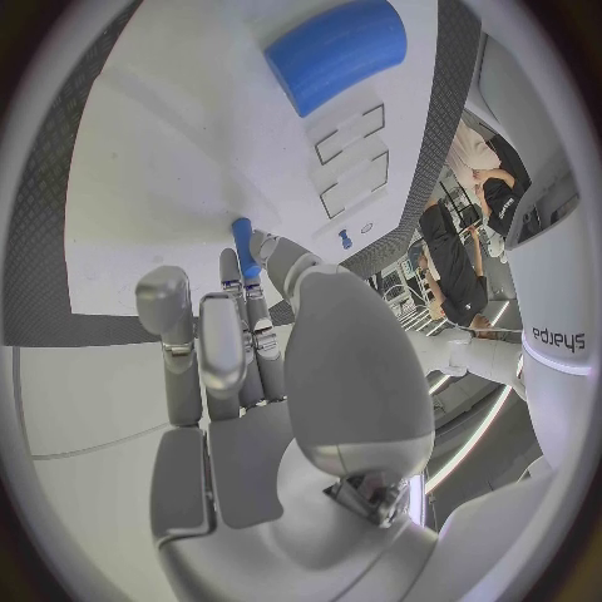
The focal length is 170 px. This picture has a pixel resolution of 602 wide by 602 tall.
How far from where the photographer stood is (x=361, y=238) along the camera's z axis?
10.72 inches

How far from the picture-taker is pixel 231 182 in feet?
0.328

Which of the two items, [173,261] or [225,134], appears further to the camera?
[173,261]

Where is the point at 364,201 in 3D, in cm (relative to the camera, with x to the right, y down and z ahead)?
(8.2, -9.3, 17.6)

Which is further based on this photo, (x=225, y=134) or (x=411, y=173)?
(x=411, y=173)

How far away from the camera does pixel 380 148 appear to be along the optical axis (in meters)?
0.116

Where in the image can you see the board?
[190,151]

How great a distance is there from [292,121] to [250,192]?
0.170 ft

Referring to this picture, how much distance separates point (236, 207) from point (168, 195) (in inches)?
2.04

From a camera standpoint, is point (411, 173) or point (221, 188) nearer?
point (221, 188)

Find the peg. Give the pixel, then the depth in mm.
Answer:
(245, 246), 123 mm

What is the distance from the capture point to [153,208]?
8.2 cm

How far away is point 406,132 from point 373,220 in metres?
0.126

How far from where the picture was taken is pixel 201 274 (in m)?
0.170

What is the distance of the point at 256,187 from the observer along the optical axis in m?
0.113

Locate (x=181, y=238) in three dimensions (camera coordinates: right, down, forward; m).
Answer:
(-0.092, -0.040, 0.116)

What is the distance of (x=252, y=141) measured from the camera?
0.270 ft

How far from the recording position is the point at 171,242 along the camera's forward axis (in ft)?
0.370

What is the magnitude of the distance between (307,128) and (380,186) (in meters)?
0.118
